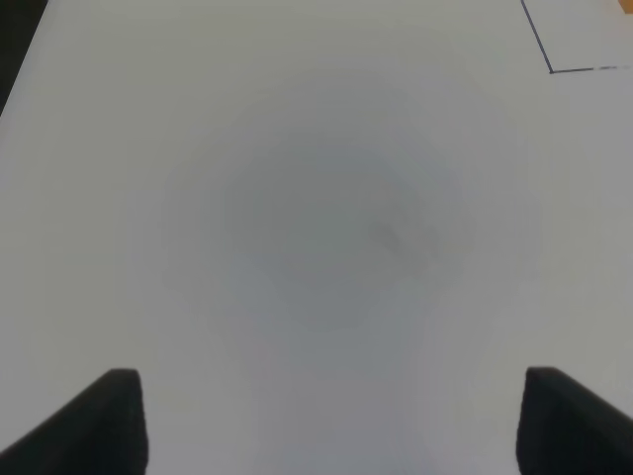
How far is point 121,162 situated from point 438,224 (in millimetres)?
240

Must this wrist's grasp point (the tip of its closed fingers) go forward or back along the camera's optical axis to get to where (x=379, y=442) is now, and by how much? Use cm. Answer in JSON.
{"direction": "forward", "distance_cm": 20.0}

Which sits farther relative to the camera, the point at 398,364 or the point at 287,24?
the point at 287,24

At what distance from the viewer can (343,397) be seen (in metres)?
0.340

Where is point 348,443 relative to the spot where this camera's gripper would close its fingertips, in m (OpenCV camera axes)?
(0.011, 0.079, 0.201)

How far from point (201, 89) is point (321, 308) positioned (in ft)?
0.766

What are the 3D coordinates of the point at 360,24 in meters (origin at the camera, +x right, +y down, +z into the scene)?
(0.035, -0.197, 0.548)

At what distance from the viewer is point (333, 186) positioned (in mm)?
434

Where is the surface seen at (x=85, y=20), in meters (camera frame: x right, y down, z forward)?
(-0.220, -0.205, 0.563)

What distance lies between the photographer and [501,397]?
1.105 ft

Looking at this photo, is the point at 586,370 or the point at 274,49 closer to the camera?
the point at 586,370

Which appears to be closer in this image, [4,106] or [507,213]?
[507,213]

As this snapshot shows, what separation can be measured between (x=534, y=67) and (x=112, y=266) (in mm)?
370

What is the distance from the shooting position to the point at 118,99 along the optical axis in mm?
497

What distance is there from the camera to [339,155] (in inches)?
17.81

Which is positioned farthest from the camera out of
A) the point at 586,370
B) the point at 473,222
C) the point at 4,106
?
the point at 4,106

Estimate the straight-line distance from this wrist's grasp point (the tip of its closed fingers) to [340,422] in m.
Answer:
0.219

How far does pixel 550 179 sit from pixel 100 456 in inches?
15.42

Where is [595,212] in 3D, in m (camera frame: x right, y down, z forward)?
(0.187, -0.020, 0.412)

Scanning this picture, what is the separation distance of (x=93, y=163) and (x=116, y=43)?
0.148 m

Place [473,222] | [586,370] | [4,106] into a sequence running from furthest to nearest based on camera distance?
[4,106], [473,222], [586,370]

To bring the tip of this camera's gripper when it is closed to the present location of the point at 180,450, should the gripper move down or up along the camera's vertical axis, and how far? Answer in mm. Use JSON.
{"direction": "down", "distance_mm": 83}

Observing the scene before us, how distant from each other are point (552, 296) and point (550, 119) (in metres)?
0.162

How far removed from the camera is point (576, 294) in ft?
1.229

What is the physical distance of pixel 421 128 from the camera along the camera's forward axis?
0.467 metres

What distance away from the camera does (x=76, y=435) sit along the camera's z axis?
0.097 m

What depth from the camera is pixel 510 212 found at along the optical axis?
41.5 centimetres
